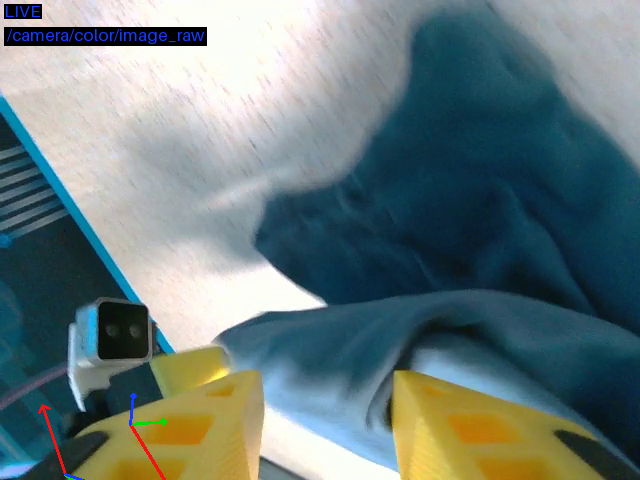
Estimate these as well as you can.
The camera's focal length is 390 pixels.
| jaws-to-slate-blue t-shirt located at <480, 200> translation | 7.0cm to the right, 1.2cm up, 9.9cm forward |
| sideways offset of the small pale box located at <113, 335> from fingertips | 14.3cm to the left |
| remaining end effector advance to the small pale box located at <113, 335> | 14.0cm |
